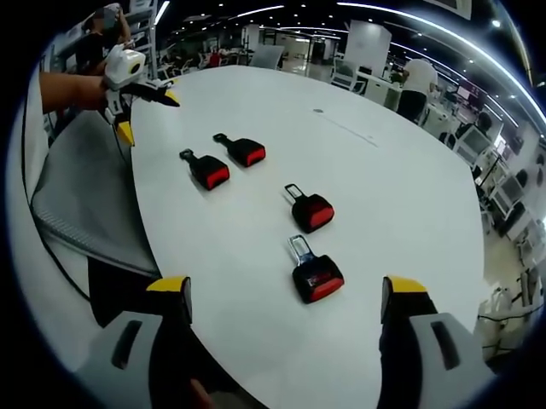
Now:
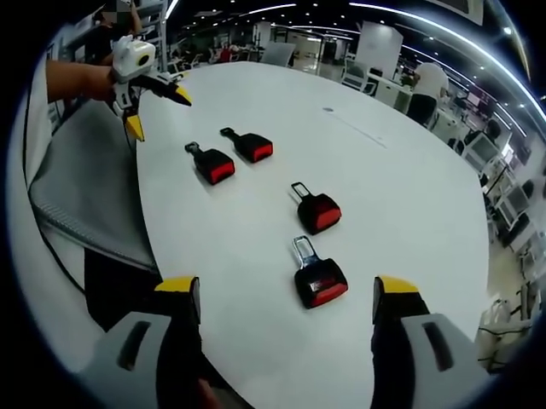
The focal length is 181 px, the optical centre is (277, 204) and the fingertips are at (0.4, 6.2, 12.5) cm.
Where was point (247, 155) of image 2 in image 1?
[241, 160]
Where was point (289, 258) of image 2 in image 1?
[286, 256]
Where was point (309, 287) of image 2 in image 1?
[306, 282]
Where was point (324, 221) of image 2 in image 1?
[318, 219]
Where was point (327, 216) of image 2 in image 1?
[320, 215]
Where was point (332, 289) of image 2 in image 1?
[329, 283]
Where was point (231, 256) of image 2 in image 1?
[230, 257]
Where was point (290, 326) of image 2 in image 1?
[290, 321]
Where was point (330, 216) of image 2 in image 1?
[323, 215]
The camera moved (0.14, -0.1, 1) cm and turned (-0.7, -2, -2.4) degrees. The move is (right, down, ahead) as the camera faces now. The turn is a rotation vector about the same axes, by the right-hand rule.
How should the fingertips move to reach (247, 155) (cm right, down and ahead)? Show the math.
In image 1: (241, 160)
Lens distortion: small
Without the rotation = (241, 160) rotated by (0.7, 2, 2.4) degrees = (249, 157)
Parallax in x = 249 - 247 = 2 px, too small to triangulate
Depth ≈ 32.9 cm
Right of the camera ≈ -5.6 cm
Down from the camera ≈ -9.2 cm
From the fingertips = (right, down, depth) - fingertips = (-5.6, -9.2, 32.9) - (0.4, 6.2, 12.5) = (-6.0, -15.4, 20.4) cm
Would closing now pinch that exact spot? no
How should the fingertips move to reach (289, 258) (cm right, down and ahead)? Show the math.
In image 1: (286, 256)
Lens distortion: small
Without the rotation = (286, 256) rotated by (0.7, 2, 2.4) degrees = (290, 254)
Parallax in y = 254 - 258 = -4 px, too small to triangulate
Depth ≈ 21.9 cm
Right of the camera ≈ 1.5 cm
Down from the camera ≈ 6.8 cm
From the fingertips = (right, down, depth) - fingertips = (1.5, 6.8, 21.9) - (0.4, 6.2, 12.5) = (1.1, 0.6, 9.4) cm
Would closing now pinch that exact spot? no
